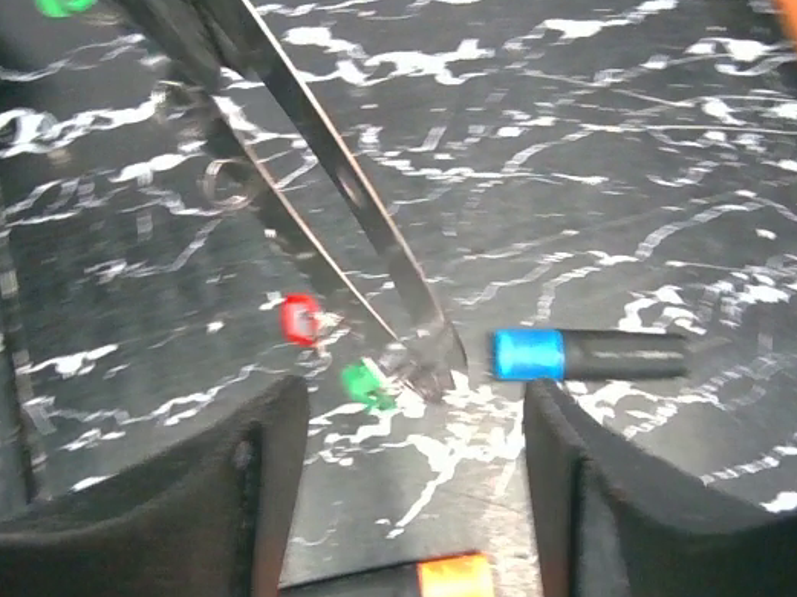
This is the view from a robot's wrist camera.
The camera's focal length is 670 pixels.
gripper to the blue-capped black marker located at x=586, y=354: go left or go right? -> Pretty sure it's right.
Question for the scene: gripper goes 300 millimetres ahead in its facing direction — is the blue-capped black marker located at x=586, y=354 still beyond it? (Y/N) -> N
